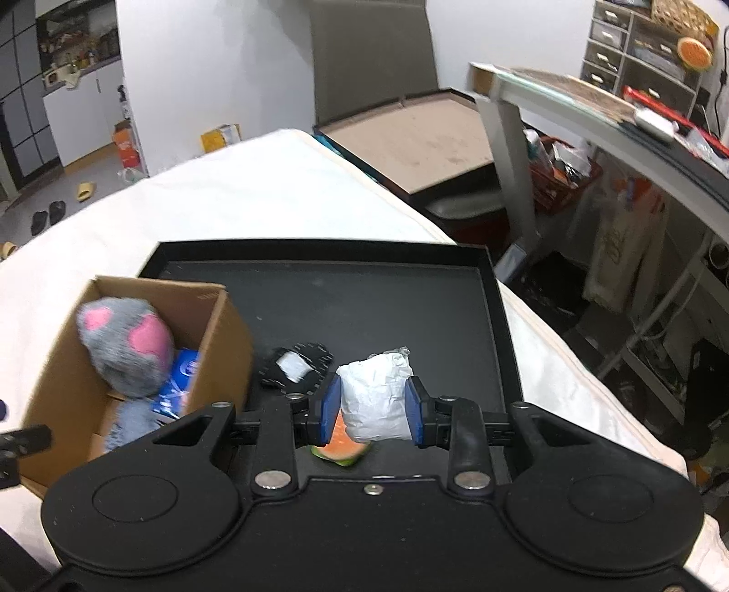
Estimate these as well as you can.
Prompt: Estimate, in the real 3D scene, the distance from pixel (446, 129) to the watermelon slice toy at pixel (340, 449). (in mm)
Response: 693 millimeters

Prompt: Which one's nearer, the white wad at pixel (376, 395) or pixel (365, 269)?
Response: the white wad at pixel (376, 395)

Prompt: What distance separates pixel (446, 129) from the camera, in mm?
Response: 683 millimeters

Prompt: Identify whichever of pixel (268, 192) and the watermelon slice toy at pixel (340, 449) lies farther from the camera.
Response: pixel (268, 192)

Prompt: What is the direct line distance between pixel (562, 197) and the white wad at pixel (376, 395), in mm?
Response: 543 millimeters

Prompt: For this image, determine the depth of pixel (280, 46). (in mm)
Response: 1240 millimeters

